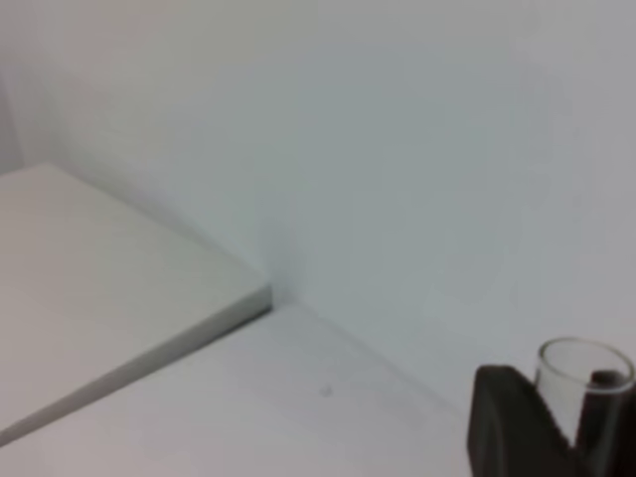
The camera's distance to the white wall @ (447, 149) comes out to 18.7 inches.
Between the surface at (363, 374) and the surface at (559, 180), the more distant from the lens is the surface at (363, 374).
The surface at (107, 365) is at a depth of 24.7 inches.
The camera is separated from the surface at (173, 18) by 27.1 inches.
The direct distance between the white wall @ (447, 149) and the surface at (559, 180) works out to 3.6 inches.
